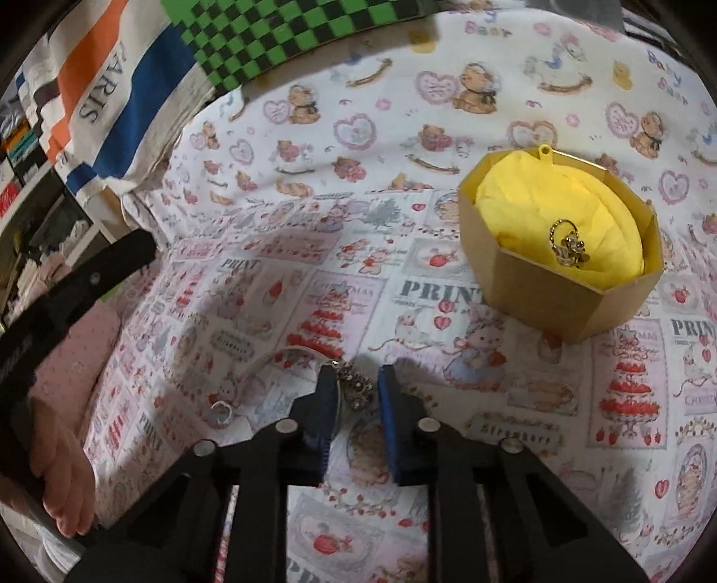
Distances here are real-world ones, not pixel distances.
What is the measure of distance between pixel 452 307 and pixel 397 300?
0.032 meters

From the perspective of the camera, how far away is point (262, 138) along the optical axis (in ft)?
0.703

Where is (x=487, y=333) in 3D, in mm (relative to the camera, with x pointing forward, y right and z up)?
(121, 63, -15)

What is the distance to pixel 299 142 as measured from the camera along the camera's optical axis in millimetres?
208

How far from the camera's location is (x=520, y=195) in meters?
0.135

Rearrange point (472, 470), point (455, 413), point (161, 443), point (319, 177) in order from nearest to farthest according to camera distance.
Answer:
point (472, 470)
point (455, 413)
point (161, 443)
point (319, 177)

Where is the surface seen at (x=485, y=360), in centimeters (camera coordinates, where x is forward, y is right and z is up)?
(11.4, 5.9, -2.6)

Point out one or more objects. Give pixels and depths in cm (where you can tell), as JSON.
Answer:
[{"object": "box", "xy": [560, 296], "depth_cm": 8.9}, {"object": "gold trinket", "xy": [568, 245], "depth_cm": 11.4}, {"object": "jewelled bracelet", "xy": [357, 391]}, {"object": "ring", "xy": [220, 413]}]

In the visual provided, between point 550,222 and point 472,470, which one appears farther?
point 550,222

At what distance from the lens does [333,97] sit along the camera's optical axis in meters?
0.162

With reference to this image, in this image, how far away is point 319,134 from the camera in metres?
0.196

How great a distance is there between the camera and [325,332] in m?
0.157

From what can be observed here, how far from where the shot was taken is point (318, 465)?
0.067 metres

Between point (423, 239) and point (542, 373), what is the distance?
0.113 meters

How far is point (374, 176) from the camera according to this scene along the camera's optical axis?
21.9cm

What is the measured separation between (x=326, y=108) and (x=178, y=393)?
0.242 m

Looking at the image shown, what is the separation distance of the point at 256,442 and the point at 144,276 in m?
0.457

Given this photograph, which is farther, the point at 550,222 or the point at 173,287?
the point at 173,287
